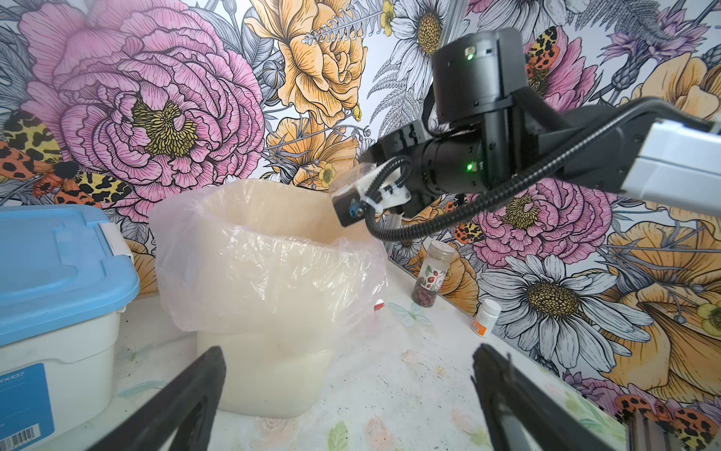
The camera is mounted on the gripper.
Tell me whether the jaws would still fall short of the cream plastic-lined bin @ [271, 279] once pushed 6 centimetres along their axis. yes
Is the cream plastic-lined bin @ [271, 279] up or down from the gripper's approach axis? down
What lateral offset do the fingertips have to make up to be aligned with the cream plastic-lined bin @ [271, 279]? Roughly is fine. left 8 centimetres
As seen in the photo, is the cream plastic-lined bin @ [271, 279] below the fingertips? no
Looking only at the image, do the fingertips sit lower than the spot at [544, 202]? yes
